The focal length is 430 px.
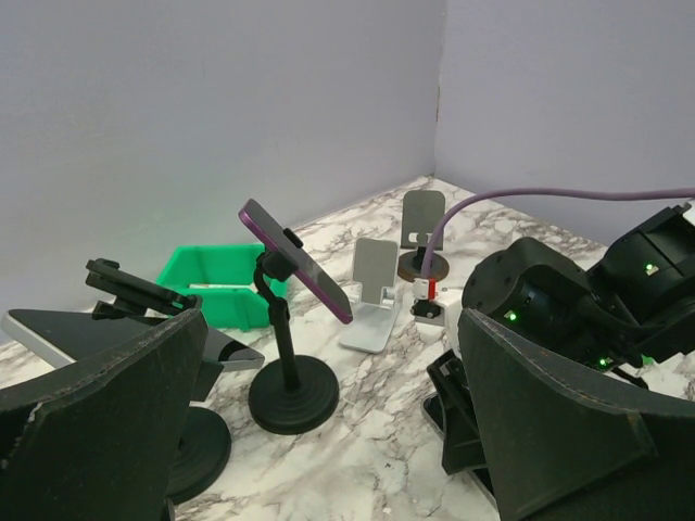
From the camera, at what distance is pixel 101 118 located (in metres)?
0.588

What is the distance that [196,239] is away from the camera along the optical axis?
0.761 meters

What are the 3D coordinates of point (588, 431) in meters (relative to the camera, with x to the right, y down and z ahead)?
(0.039, 0.027, 0.069)

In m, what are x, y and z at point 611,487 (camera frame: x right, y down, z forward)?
(0.040, 0.034, 0.064)

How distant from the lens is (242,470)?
1.491 ft

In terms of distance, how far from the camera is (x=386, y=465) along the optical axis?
17.82 inches

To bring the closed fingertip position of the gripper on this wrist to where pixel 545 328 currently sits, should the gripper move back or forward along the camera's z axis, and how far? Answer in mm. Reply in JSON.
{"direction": "forward", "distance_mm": 147}

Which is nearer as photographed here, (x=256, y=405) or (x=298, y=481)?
(x=298, y=481)

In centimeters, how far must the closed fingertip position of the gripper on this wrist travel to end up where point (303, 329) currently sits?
49.0

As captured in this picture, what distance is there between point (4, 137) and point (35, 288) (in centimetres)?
22.2

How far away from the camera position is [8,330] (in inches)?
7.67

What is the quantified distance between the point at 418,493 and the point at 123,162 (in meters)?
0.596

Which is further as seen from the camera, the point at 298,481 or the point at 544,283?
the point at 298,481

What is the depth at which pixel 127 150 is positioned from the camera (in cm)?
62.6

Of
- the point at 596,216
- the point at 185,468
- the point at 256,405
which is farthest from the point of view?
the point at 596,216

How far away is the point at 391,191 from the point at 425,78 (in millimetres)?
257

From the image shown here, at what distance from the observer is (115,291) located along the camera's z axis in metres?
0.331

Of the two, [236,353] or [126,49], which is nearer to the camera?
[236,353]

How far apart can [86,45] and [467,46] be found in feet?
2.282

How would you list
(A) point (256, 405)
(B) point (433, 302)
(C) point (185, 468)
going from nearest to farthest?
(B) point (433, 302)
(C) point (185, 468)
(A) point (256, 405)

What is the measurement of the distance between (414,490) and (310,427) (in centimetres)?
13.3

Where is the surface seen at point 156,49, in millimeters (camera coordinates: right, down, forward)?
(-273, -305, 592)

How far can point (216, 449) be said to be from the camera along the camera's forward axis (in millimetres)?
458

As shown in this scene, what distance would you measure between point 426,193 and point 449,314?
34.3cm

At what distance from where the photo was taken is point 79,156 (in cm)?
59.2

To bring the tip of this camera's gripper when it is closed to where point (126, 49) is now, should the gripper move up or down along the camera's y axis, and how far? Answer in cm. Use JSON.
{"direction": "up", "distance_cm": 31.2}

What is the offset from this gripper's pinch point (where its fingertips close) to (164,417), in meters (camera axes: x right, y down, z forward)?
(-0.044, 0.022, -0.034)
